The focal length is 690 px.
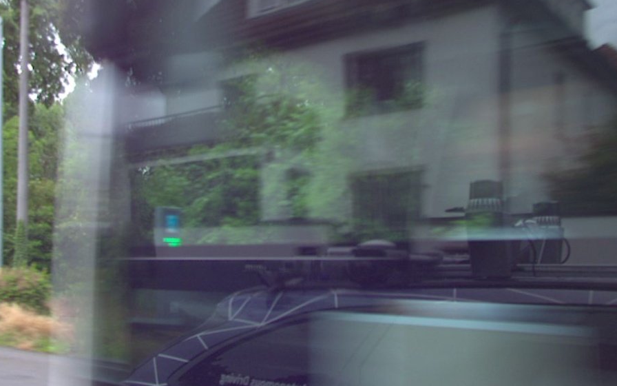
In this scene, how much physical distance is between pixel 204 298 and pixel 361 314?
8255 millimetres

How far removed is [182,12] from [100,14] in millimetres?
253

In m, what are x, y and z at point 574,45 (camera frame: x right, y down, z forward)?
(0.41, -0.22, 1.18)

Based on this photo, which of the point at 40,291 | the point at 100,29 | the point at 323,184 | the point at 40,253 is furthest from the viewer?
the point at 40,253

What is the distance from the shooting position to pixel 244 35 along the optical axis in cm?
133

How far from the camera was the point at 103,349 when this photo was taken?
33.9 ft

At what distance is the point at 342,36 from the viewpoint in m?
1.27

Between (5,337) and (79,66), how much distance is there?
11707mm

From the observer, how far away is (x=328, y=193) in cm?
1499

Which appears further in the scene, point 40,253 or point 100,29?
point 40,253

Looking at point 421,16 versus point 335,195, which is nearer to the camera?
point 421,16

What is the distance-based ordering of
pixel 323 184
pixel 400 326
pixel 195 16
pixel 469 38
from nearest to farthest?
pixel 469 38, pixel 195 16, pixel 400 326, pixel 323 184

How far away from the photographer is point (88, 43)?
155 cm

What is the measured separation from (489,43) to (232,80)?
0.48 meters

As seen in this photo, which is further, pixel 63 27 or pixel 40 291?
pixel 40 291

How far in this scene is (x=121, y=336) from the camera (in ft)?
35.0

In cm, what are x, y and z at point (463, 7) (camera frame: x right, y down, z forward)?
(24, -29, 118)

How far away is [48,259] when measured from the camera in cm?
2615

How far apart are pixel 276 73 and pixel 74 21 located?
1.46 feet

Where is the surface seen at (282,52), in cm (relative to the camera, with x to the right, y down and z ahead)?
(-5, -26, 136)

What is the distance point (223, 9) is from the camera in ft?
4.30

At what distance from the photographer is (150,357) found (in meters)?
9.80

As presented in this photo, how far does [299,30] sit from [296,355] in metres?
7.64
